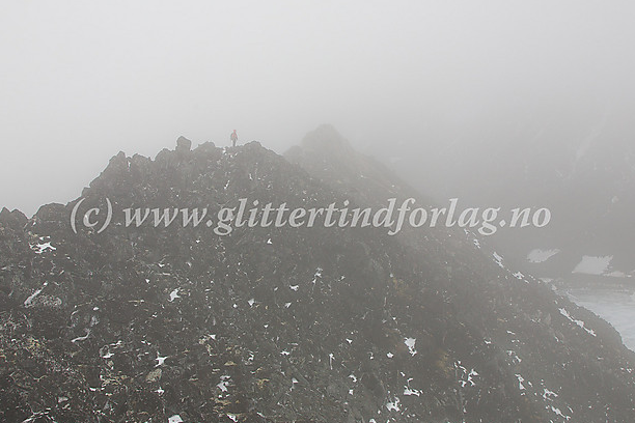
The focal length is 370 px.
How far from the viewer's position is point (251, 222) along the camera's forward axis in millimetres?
38708

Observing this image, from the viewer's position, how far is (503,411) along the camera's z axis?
3156cm

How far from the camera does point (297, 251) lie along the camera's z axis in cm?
3728

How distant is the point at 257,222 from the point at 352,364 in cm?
1648

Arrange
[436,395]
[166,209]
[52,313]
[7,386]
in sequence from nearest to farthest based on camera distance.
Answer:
[7,386] → [52,313] → [436,395] → [166,209]

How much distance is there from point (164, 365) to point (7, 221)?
17.7 m

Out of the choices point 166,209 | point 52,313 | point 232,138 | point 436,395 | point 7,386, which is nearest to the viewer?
point 7,386

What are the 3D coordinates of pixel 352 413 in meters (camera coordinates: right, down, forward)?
(2.53, 14.61, 27.51)

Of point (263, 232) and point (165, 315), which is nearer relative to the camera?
point (165, 315)

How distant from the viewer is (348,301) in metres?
34.8

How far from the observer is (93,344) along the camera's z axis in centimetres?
2475

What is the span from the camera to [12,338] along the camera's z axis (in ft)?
75.2

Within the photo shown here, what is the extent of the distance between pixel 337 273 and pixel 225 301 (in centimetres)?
1082

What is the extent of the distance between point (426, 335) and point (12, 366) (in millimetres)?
29955

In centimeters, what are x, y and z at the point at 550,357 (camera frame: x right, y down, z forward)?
(2454, 1536, 3947)

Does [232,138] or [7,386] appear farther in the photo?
[232,138]

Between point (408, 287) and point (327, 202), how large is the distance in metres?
12.7

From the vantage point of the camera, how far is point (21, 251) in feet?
92.3

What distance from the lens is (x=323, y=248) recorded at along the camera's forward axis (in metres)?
37.9

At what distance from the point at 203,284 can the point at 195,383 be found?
31.1ft

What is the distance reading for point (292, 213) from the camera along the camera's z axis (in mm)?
40172

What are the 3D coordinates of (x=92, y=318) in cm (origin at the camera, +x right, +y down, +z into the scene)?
(-1552, 743, 2638)

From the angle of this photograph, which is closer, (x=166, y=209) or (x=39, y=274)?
(x=39, y=274)
